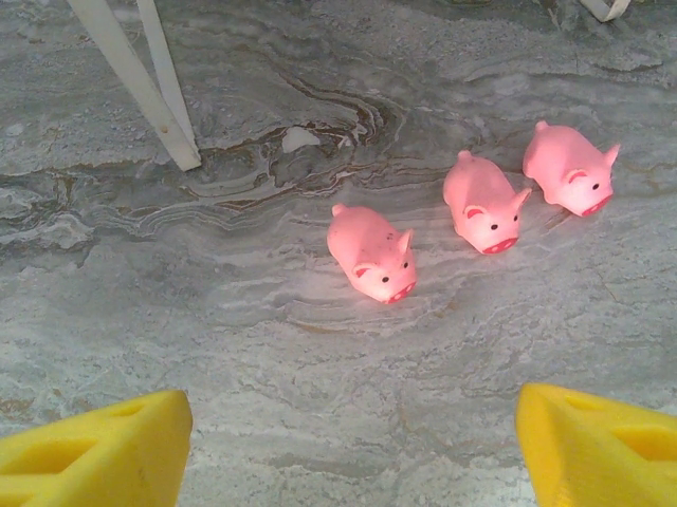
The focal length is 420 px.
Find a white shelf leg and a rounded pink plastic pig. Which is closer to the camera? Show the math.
White shelf leg: at (177, 148), depth ≈ 21.6 cm
Rounded pink plastic pig: at (374, 256), depth ≈ 17.8 cm
Compare the depths: 17.8 < 21.6
Closer: rounded pink plastic pig
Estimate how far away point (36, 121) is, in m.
0.26
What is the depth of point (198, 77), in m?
0.27
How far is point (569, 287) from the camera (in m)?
0.19
